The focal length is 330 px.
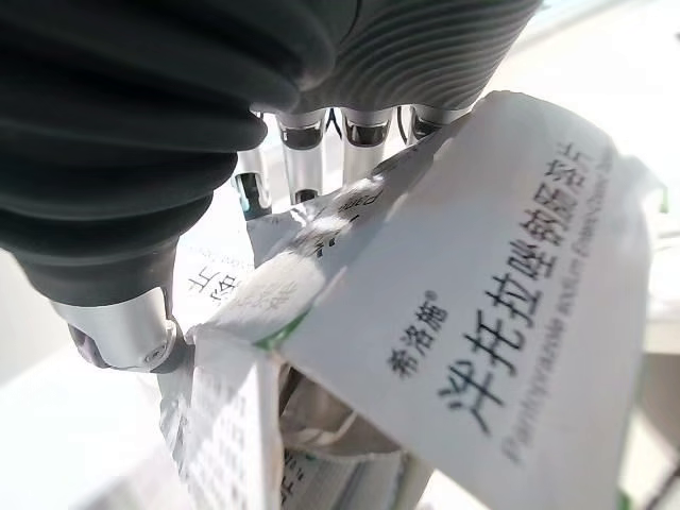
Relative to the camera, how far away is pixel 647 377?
82.9 centimetres
